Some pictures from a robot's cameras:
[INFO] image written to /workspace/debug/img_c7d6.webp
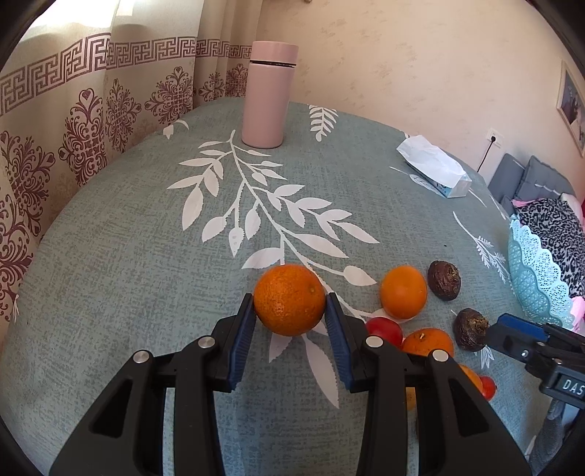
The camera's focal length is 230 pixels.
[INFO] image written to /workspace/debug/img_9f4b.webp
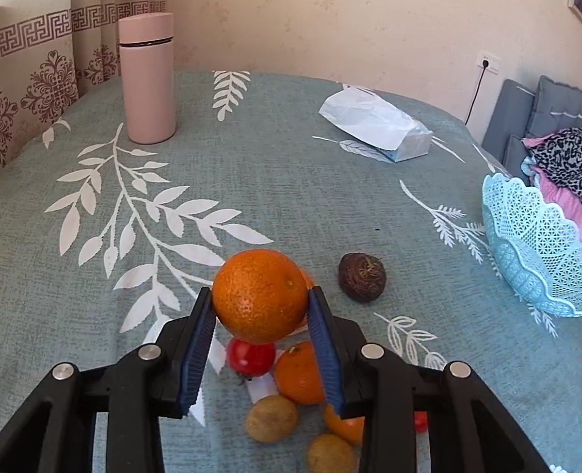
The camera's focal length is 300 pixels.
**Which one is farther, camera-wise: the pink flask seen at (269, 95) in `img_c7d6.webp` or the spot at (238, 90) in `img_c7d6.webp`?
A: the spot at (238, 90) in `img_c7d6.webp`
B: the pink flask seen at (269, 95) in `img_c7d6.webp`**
A: the spot at (238, 90) in `img_c7d6.webp`

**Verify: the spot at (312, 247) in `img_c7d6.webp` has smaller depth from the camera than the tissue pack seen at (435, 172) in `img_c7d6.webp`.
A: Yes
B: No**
A: Yes

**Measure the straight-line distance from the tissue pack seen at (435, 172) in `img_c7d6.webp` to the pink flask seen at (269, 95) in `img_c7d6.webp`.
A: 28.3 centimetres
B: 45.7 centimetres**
A: 28.3 centimetres

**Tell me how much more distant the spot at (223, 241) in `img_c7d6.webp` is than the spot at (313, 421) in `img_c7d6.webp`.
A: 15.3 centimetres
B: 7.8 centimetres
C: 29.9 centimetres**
B: 7.8 centimetres

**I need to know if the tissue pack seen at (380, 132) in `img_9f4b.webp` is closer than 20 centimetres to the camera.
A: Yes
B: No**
B: No

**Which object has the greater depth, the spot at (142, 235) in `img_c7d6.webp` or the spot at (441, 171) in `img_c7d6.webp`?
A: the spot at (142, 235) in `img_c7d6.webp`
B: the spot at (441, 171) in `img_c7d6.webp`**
B: the spot at (441, 171) in `img_c7d6.webp`

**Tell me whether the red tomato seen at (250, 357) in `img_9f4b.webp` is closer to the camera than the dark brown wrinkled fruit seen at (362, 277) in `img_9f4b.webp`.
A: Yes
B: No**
A: Yes

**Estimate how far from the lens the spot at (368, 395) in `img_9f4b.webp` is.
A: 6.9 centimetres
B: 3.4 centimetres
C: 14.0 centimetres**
A: 6.9 centimetres

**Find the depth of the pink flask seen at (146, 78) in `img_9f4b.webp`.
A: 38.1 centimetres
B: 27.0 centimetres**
B: 27.0 centimetres

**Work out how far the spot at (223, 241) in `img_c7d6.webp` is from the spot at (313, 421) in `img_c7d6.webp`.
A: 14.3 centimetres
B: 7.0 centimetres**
A: 14.3 centimetres

